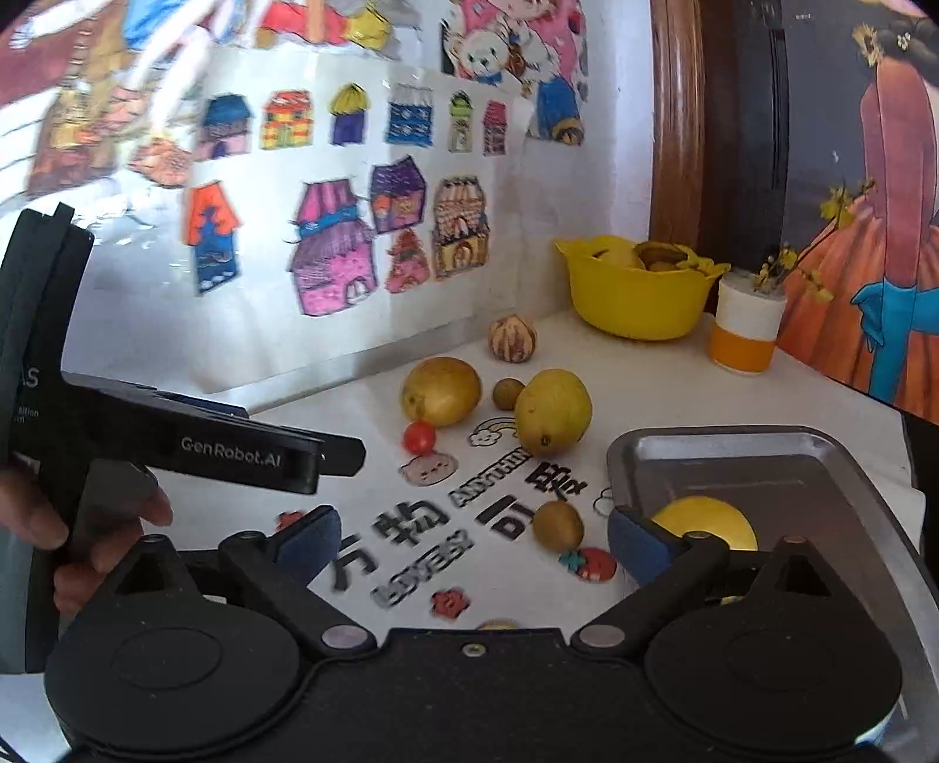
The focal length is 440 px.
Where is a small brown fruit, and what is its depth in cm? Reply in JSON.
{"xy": [556, 526], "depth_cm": 21.9}
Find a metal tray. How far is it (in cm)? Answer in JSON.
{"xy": [793, 480], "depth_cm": 25.4}
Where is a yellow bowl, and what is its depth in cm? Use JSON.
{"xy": [634, 303], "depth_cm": 43.9}
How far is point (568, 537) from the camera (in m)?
0.22
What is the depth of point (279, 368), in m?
0.32
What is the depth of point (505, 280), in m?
0.48
